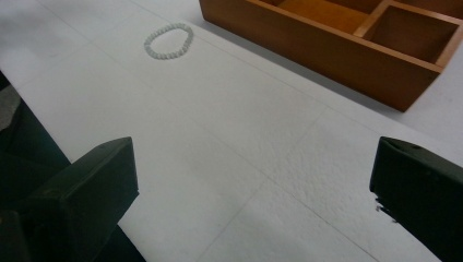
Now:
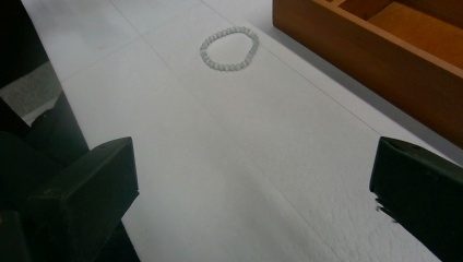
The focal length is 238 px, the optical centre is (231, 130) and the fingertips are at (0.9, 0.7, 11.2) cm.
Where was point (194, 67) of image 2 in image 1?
[141, 60]
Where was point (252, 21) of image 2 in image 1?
[187, 18]
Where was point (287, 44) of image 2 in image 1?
[217, 32]
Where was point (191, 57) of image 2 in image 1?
[137, 52]
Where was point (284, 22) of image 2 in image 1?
[213, 16]
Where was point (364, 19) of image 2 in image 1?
[274, 5]
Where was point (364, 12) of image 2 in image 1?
[272, 0]
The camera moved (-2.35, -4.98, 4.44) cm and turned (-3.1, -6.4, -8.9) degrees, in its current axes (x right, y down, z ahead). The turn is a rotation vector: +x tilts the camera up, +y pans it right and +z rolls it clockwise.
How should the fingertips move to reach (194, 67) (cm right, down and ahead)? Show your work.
Match in image 1: (141, 60)
Lens distortion: small
Without the rotation = (141, 60) rotated by (3.1, 6.4, 8.9) degrees = (181, 37)
Disparity in y = 37 - 67 = -30 px
Pixels from centre = 37 - 130 = -93 px
Depth = (focal length * move down - pixels from centre * move ahead) / disparity = (238 * (-4.98) - (-93) * 4.44) / (-30) = (-1185.24 - (-412.92)) / (-30) = -772.32 / (-30) = 25.7 cm
Right of the camera = (x - centre x) * depth / focal length = (194 - 231) * 25.7 / 238 = -4.0 cm
Down from the camera = (y - centre y) * depth / focal length = (67 - 130) * 25.7 / 238 = -6.8 cm
Offset = (right, down, depth) - fingertips = (-4.0, -6.8, 25.7) - (0.9, 0.7, 11.2) = (-4.9, -7.5, 14.5) cm
Between the fingers? no
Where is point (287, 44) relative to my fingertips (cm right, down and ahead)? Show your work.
Match in image 1: (217, 32)
Lens distortion: small
Without the rotation = (217, 32) rotated by (3.1, 6.4, 8.9) degrees = (260, 17)
Disparity in x = 260 - 287 = -27 px
Pixels from centre = 260 - 231 = 29 px
Depth = (focal length * move right - pixels from centre * move ahead) / disparity = (238 * (-2.35) - 29 * 4.44) / (-27) = (-559.3 - 128.76) / (-27) = -688.06 / (-27) = 25.5 cm
Right of the camera = (x - centre x) * depth / focal length = (287 - 231) * 25.5 / 238 = 6.0 cm
Down from the camera = (y - centre y) * depth / focal length = (44 - 130) * 25.5 / 238 = -9.2 cm
Offset = (right, down, depth) - fingertips = (6.0, -9.2, 25.5) - (0.9, 0.7, 11.2) = (5.1, -9.9, 14.3) cm
Between the fingers? no
